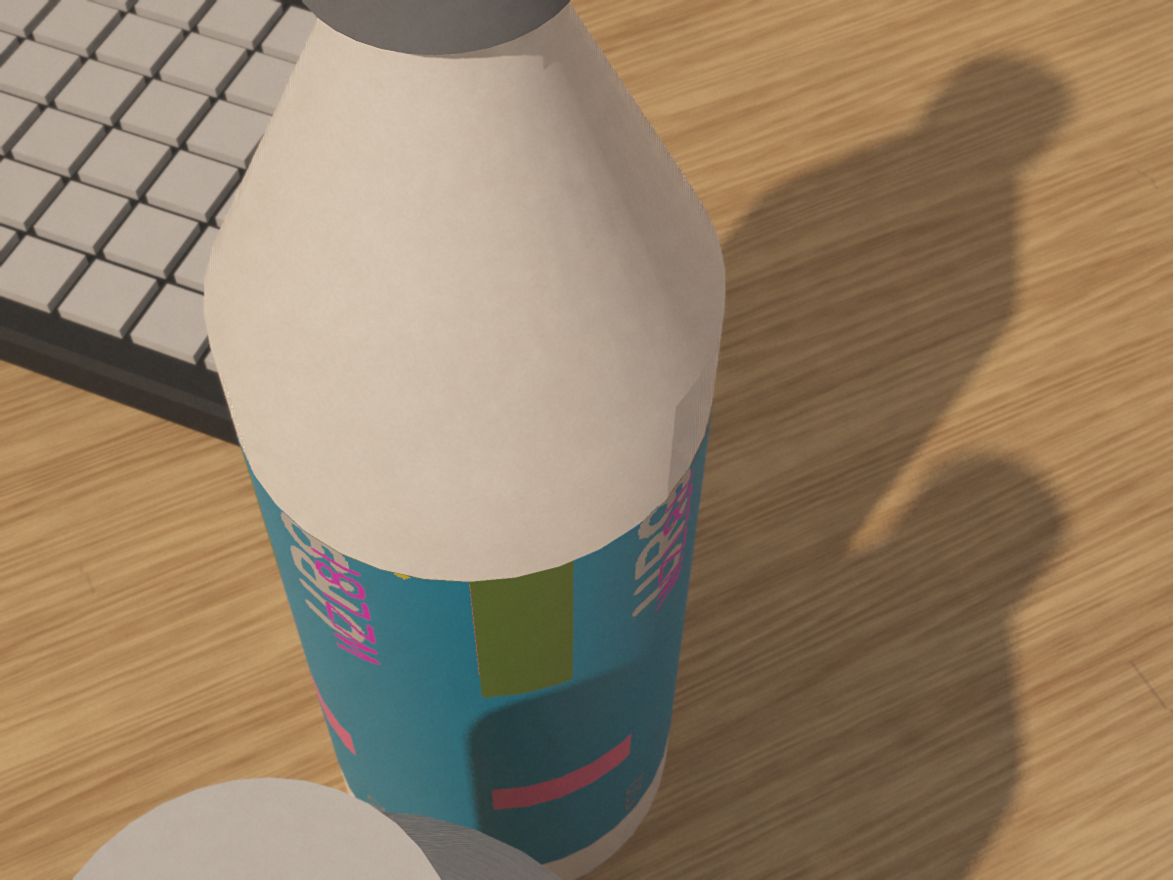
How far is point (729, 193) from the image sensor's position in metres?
0.401

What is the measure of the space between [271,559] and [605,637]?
13.8 cm

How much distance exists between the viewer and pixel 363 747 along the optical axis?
258 mm

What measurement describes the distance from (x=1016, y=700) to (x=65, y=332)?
223mm

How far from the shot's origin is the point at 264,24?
1.345 ft

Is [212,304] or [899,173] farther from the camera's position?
[899,173]

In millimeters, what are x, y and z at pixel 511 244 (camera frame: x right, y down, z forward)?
(-8, -21, 166)

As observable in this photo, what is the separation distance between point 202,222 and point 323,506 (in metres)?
0.203

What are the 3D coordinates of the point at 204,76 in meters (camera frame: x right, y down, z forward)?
(-0.097, -0.092, 0.399)

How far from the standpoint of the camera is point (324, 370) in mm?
176

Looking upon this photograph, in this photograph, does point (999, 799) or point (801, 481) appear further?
point (801, 481)

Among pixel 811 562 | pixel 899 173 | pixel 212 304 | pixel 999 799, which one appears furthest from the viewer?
pixel 899 173

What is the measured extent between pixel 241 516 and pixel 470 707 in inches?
5.26

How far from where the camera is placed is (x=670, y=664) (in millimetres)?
259

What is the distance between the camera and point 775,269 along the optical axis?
0.387 meters

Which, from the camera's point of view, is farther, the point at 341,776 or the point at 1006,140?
the point at 1006,140

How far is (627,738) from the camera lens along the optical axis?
10.23 inches

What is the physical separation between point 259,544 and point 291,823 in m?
0.233

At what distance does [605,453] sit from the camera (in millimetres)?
182

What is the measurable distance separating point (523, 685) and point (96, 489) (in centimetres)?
16.3

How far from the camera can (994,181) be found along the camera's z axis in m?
0.405

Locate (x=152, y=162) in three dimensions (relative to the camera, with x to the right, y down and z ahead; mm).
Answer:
(-106, -68, 382)

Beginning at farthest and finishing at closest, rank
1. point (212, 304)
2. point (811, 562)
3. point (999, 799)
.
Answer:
point (811, 562)
point (999, 799)
point (212, 304)
